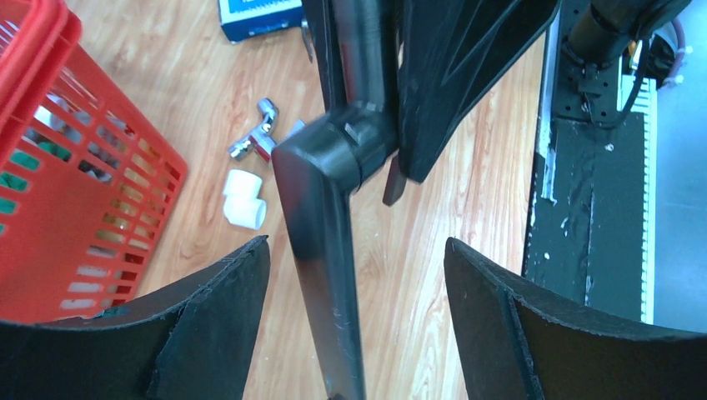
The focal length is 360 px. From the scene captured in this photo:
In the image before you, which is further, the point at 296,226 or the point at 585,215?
the point at 585,215

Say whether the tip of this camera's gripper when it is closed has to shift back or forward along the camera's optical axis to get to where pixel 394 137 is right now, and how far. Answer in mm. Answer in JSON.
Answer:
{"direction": "back", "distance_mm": 29}

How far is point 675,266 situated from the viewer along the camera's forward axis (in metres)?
0.373

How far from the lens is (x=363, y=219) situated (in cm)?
40.9

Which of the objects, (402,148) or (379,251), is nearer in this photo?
(402,148)

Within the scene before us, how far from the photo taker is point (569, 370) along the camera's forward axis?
62 mm

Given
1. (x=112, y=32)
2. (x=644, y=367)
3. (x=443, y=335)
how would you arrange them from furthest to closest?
(x=112, y=32)
(x=443, y=335)
(x=644, y=367)

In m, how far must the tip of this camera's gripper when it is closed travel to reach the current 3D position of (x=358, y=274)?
0.251

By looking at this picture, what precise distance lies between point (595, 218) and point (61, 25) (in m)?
0.487

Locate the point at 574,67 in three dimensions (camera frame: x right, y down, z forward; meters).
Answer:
(0.261, -0.167, 0.436)

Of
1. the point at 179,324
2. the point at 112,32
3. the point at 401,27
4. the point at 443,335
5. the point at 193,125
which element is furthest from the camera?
the point at 112,32

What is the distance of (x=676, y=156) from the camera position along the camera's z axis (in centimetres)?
40.4

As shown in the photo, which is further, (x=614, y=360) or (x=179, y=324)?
(x=179, y=324)

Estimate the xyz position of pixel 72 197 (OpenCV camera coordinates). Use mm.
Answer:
(-219, -5, 271)

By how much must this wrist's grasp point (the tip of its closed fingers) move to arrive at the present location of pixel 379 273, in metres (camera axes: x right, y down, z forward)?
(0.023, 0.059, 0.243)

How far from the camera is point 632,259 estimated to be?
0.376 meters

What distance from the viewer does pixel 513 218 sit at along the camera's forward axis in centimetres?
40.0

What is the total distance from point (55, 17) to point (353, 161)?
0.755 ft

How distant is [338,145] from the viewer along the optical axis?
0.104 metres

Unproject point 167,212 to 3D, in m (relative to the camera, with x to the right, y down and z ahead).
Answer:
(-0.219, 0.011, 0.409)

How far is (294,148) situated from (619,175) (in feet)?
1.414

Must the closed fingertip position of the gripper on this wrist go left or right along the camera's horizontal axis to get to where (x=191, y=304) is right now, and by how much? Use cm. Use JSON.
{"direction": "left", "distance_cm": 3.6}

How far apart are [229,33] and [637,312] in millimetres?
571

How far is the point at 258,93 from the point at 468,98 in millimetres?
384

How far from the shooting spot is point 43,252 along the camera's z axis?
26.1cm

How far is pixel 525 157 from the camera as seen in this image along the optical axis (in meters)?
0.418

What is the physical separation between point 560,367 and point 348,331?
93 mm
